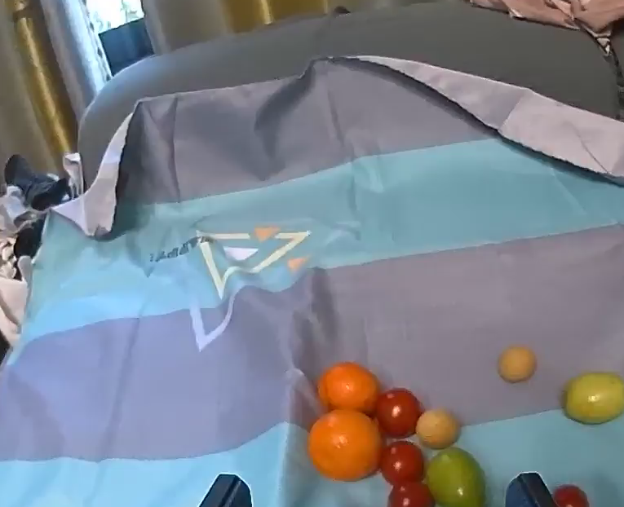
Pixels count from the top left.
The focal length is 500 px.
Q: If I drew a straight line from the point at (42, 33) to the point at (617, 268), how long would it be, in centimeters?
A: My estimate is 114.1cm.
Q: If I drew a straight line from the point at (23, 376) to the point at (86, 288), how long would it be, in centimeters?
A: My estimate is 13.0cm.
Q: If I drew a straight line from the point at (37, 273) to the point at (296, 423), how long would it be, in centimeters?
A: My estimate is 48.9cm.
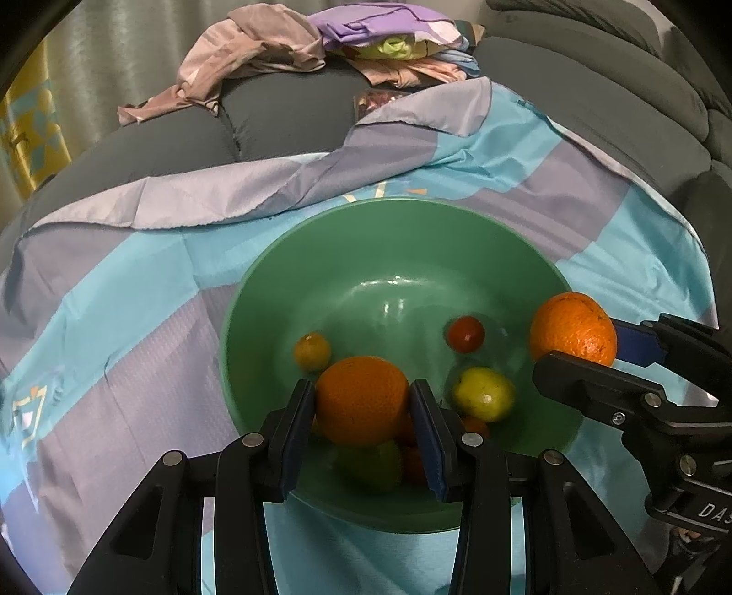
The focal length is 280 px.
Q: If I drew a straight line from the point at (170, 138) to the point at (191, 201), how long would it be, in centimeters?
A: My estimate is 13.6cm.
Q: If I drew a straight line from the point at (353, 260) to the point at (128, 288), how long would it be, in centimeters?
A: My estimate is 30.1cm.
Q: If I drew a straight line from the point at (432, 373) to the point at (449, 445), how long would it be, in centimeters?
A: My estimate is 12.3cm.
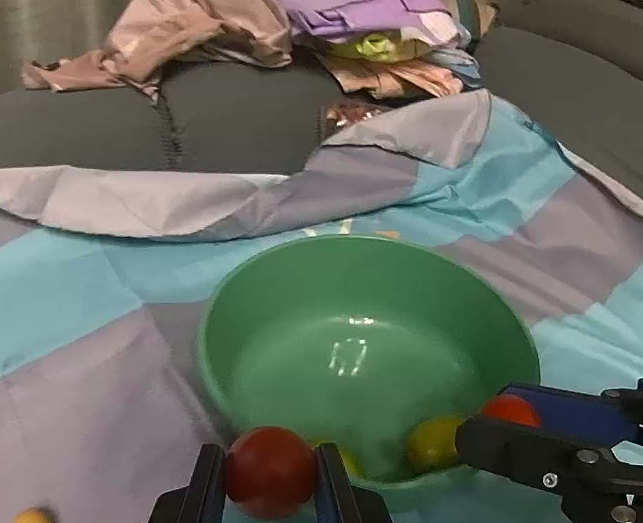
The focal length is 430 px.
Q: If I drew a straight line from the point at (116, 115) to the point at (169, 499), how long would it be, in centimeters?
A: My estimate is 53.2cm.
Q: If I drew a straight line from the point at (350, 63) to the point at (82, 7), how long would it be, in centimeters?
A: My estimate is 60.8cm.
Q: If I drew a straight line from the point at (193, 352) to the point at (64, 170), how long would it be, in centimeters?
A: My estimate is 31.0cm.
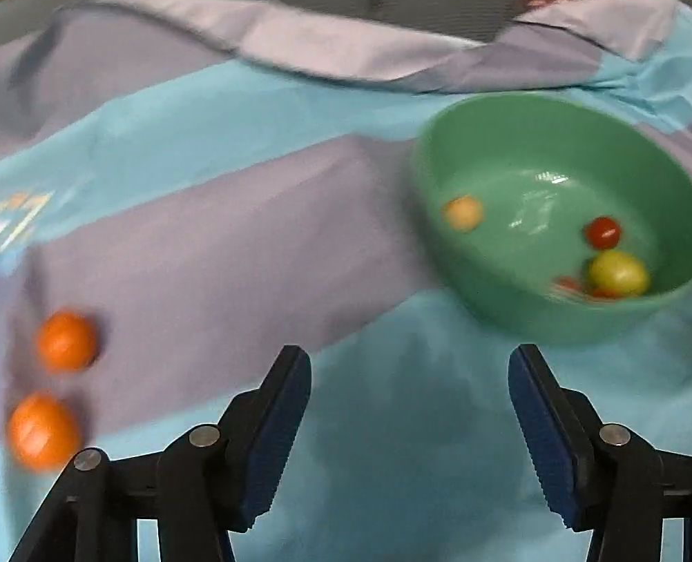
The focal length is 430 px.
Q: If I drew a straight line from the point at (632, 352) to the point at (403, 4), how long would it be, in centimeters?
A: My estimate is 51.5cm.
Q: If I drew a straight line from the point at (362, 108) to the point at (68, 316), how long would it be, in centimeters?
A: My estimate is 34.0cm.
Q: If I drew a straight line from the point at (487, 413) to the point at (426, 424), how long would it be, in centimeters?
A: My estimate is 3.1cm.
